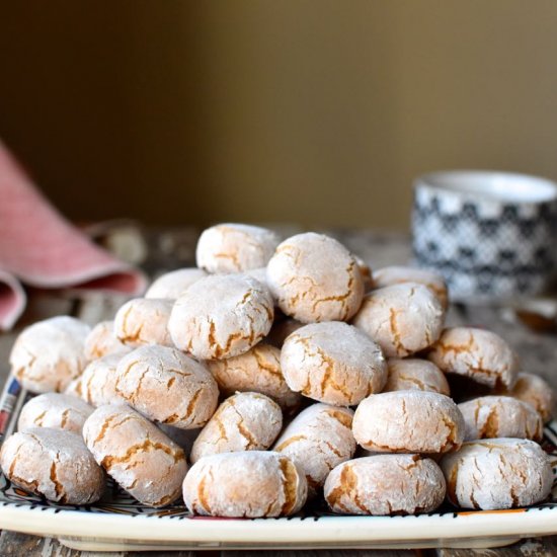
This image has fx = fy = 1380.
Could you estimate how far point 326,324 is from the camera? About 52.2 cm from the camera.
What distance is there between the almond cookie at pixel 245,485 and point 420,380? It comes to 9.6 cm.
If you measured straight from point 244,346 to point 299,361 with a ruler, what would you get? Straight line: 2.3 cm.
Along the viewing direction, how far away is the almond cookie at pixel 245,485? Somewhere near 45.9 cm.
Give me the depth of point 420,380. 52.4 cm.
